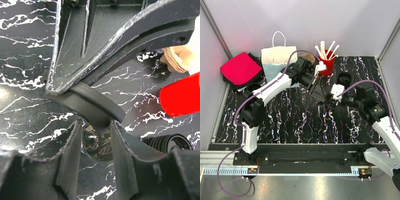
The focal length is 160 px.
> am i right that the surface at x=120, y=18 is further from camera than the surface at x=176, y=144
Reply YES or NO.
NO
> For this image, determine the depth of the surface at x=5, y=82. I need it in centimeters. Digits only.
34.6
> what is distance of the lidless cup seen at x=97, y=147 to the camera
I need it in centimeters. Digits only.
39.3
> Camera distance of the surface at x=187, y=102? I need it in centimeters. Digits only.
43.8
